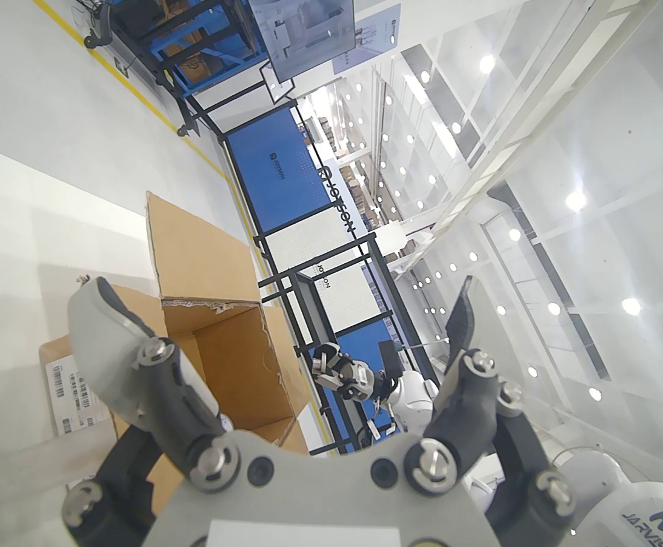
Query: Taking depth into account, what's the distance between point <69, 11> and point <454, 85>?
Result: 4646 mm
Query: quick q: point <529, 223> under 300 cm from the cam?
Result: no
